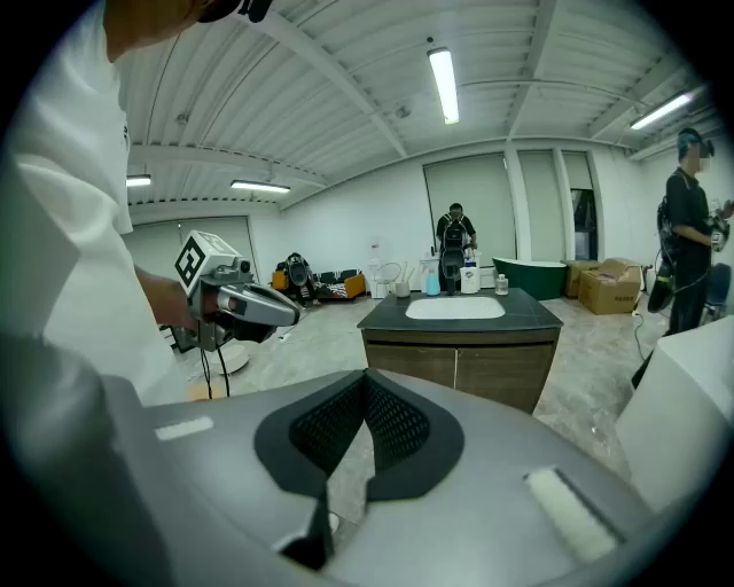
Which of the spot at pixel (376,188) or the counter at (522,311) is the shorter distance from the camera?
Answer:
The counter at (522,311)
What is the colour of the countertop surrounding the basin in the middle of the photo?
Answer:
The countertop is dark grey.
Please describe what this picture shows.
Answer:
The picture is a wide-angle view over the dark jaws of a gripper, showing a person in white holding a similar device at the left, a vanity with a white basin in the middle, and other people in dark clothing further back.
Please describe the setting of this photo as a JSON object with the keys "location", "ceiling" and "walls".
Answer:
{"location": "indoor room", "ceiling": "white, with beams and fluorescent-style lights", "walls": "white"}
